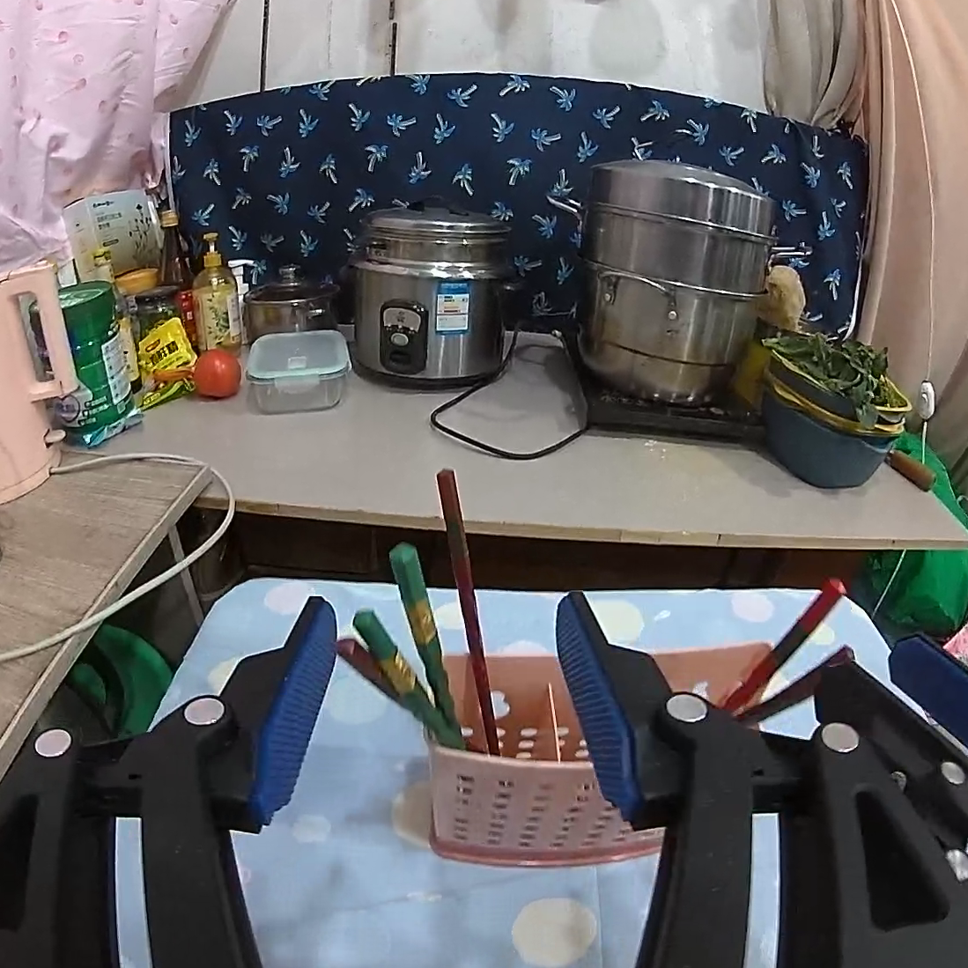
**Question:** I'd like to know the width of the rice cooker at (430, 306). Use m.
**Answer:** 0.22 metres

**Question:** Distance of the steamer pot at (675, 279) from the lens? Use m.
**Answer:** 0.61 metres or so.

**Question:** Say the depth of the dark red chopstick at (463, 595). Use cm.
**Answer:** Roughly 25 centimetres.

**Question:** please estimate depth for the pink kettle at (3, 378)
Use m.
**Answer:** Its depth is about 0.44 metres.

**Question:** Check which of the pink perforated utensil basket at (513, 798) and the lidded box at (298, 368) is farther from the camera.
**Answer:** I'd go with the lidded box.

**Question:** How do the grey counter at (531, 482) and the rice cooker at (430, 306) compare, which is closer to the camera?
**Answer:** The grey counter is in front.

